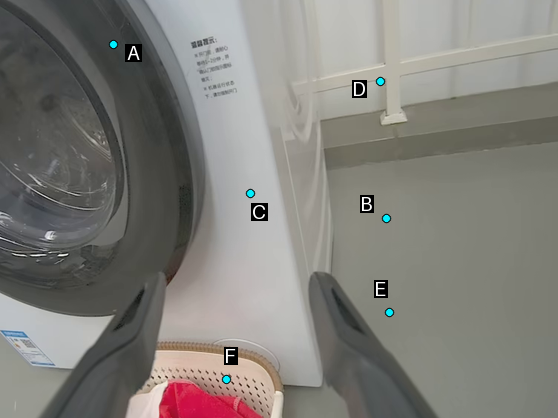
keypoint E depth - 713 millimeters
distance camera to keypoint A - 302 millimeters
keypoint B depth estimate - 991 millimeters
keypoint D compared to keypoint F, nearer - keypoint F
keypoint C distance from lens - 387 millimeters
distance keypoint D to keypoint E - 926 millimeters
